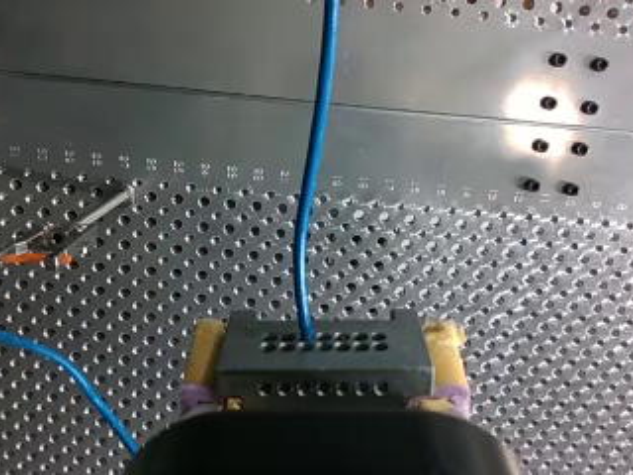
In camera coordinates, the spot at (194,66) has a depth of 43 centimeters.
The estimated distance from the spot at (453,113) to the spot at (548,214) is 11 centimeters.
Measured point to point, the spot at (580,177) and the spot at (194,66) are 30 centimeters apart.
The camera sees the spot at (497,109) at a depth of 44 centimeters.
